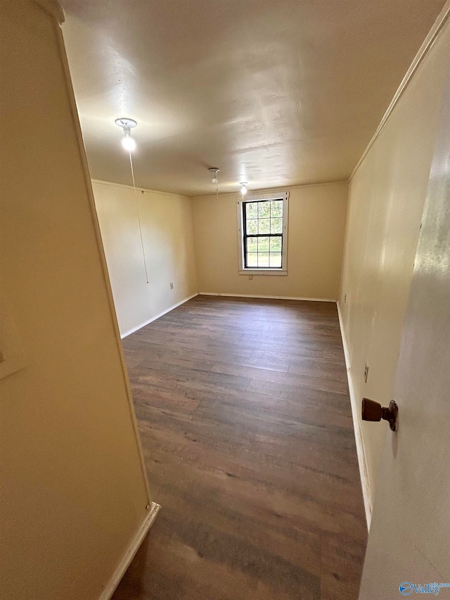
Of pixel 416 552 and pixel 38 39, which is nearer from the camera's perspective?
pixel 416 552

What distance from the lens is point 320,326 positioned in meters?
3.60

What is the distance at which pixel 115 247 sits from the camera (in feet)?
11.1

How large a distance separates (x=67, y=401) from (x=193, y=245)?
15.9 feet

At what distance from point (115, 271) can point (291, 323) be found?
9.18ft

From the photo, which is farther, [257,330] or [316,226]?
[316,226]

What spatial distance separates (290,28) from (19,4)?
0.81 meters

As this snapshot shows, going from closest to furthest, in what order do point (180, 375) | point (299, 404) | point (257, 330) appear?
point (299, 404)
point (180, 375)
point (257, 330)

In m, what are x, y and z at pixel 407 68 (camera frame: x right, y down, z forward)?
(0.81, -1.02, 1.04)

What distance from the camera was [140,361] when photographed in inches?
113

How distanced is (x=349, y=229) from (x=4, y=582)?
4.03 metres

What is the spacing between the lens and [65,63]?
743 millimetres

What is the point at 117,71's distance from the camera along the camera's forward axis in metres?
1.01

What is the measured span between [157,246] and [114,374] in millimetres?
3540

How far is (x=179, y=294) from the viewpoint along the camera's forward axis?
504cm

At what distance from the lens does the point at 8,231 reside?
63 cm

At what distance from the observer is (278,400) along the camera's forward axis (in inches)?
83.7

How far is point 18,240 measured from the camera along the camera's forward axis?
653mm

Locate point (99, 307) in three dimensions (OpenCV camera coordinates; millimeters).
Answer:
(-495, 28, 923)

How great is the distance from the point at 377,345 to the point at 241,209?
13.3ft

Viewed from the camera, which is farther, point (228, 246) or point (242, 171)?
point (228, 246)

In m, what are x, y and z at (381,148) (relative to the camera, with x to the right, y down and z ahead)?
(1.08, -1.05, 1.62)

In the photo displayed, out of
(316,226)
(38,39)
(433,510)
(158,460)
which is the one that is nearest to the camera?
(433,510)
